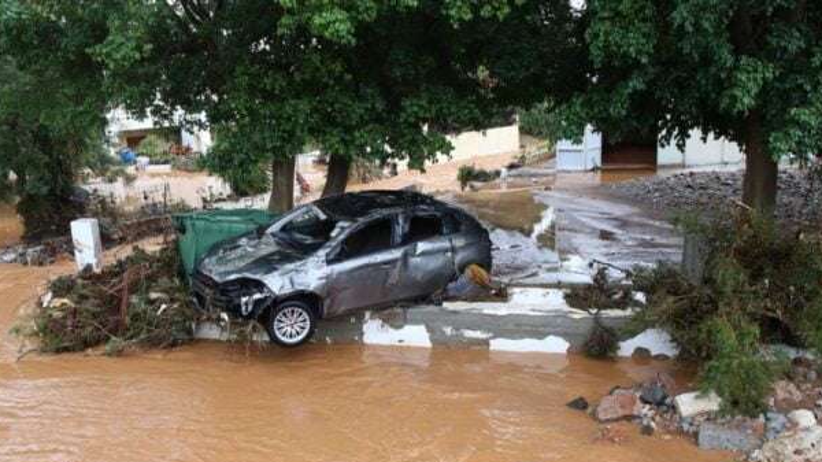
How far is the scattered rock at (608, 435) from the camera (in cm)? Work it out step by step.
Endpoints: (596, 433), (626, 438)
Real size ≈ 28.7 cm
Apparent size = √((626 − 596)² + (438 − 433)²) = 30 px
Focal length ≈ 750 px
Distance from the camera = focal length × real size ÷ apparent size = 750 × 28.7 ÷ 30 = 717.5 cm
